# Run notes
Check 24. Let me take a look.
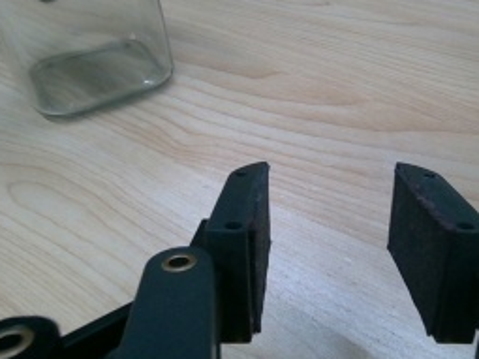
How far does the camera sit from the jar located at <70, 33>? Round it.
18 centimeters
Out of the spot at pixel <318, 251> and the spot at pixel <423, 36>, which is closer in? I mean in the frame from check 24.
The spot at pixel <318, 251>
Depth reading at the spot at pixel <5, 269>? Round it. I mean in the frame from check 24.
15 centimeters
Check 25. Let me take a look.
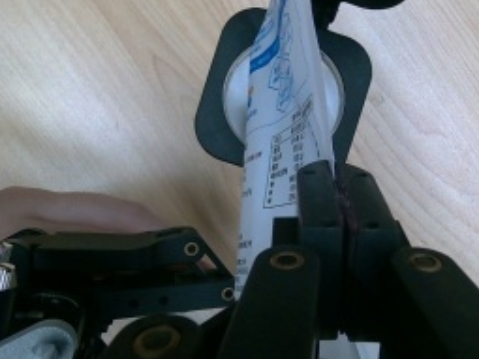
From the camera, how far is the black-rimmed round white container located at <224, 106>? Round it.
19 centimeters
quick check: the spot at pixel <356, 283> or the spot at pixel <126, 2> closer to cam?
The spot at pixel <356, 283>
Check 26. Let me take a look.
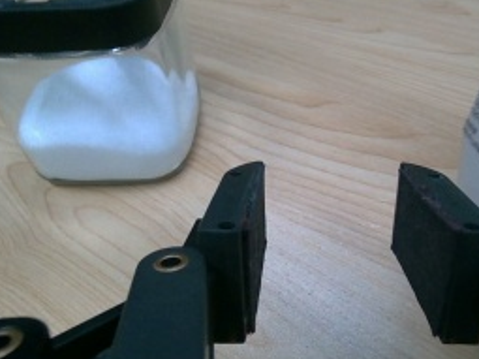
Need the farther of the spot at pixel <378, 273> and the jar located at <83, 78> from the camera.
The jar located at <83, 78>
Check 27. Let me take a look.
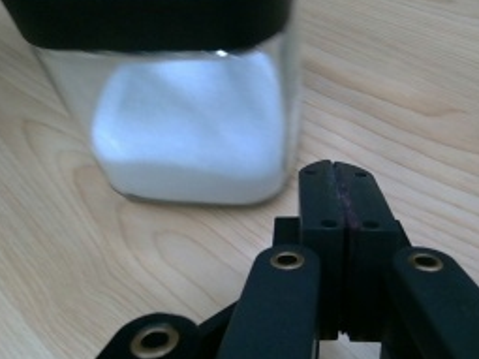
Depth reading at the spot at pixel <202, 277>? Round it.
14 centimeters
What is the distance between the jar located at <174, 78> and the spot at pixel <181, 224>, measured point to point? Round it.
5 centimeters
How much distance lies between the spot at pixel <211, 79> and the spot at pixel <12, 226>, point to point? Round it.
9 centimeters
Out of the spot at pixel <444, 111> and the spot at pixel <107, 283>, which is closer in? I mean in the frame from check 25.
The spot at pixel <107, 283>
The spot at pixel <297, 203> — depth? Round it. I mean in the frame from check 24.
16 centimeters
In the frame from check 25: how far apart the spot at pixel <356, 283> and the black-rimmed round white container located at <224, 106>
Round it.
13 centimeters
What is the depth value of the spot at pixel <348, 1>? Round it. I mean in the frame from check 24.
29 centimeters
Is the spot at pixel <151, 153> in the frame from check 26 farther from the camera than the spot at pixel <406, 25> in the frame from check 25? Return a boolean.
False
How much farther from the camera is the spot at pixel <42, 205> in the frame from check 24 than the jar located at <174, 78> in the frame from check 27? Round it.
4 centimeters
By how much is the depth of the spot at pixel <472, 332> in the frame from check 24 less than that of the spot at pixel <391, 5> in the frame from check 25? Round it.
10 centimeters
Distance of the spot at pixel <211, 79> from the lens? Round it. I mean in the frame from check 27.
14 centimeters
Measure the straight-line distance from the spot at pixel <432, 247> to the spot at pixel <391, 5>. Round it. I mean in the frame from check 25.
17 centimeters
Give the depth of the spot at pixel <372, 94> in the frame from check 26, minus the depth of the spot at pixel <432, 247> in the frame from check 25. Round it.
-4 centimeters
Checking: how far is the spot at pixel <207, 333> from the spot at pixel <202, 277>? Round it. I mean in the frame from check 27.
7 centimeters
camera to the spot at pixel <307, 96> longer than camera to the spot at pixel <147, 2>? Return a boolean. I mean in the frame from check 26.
True
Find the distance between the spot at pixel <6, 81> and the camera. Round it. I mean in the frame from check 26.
16 centimeters
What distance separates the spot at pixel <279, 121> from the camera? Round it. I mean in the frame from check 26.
22 centimeters
